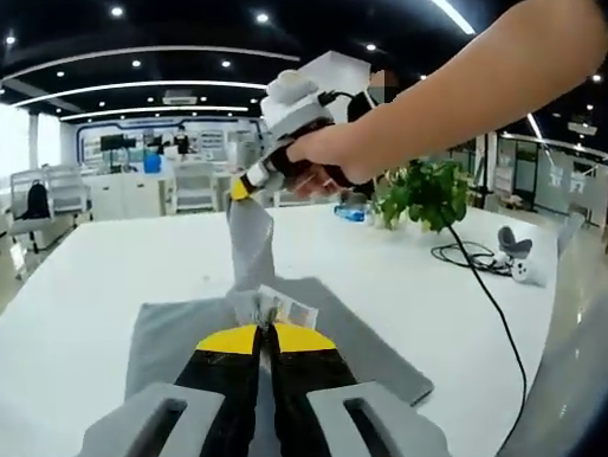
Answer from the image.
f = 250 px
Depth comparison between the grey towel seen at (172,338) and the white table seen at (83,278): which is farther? white table
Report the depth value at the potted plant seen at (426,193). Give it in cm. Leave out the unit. 77.8
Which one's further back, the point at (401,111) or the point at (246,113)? point at (246,113)
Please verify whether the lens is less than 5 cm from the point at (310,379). no
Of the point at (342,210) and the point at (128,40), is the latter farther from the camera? yes
